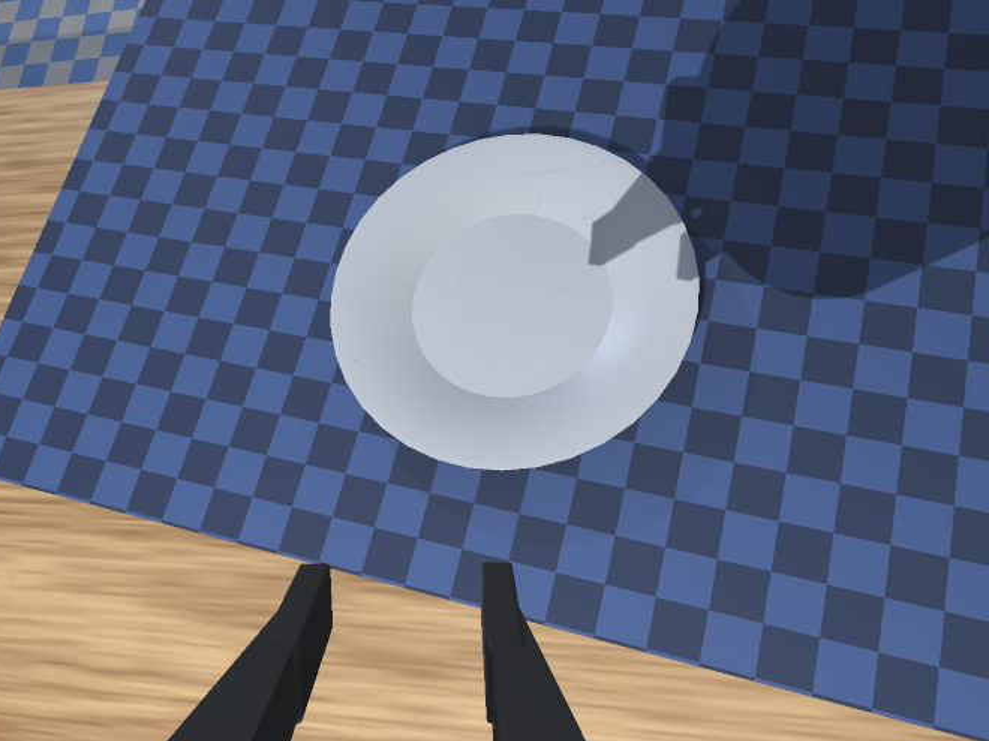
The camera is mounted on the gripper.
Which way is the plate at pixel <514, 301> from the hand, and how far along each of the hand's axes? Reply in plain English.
It's 3.5 centimeters right, 3.4 centimeters up and 23.4 centimeters forward.
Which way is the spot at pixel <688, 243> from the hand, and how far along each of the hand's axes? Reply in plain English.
It's 10.8 centimeters right, 6.1 centimeters up and 21.8 centimeters forward.
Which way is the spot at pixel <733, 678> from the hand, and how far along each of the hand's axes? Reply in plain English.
It's 11.5 centimeters right, 10.2 centimeters down and 14.4 centimeters forward.
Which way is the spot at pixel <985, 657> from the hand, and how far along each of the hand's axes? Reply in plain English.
It's 20.0 centimeters right, 8.6 centimeters down and 13.1 centimeters forward.
